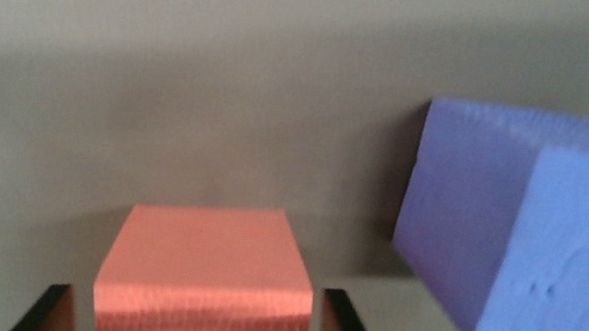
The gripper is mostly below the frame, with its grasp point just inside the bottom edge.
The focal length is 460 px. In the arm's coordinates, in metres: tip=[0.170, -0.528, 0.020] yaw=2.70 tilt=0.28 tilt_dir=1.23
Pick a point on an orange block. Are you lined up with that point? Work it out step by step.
Orange block: pixel (198, 326)
Going straight down, the gripper lands at: (198, 315)
Gap right in the picture ≈ 0.002 m
Gap up in the picture ≈ 0.026 m, ignoring height (the point only appears below the landing spot because of the viewpoint)
Picture right, in the arm's axes = (cos(yaw), sin(yaw)) = (cos(2.70), sin(2.70)) = (-0.904, 0.427)
Picture up, in the arm's axes = (-sin(yaw), cos(yaw)) = (-0.427, -0.904)
Move = gap right * picture right + gap up * picture up = 0.002 * (-0.904, 0.427) + 0.026 * (-0.427, -0.904) = (-0.013, -0.023) m
Target = tip + move = (0.170, -0.528) + (-0.013, -0.023) = (0.157, -0.551) m
Distance to move = sqrt((-0.013)^2 + (-0.023)^2) = 0.026 m
Lined up (within 0.02 m)? 0.026 >= 0.02, so no
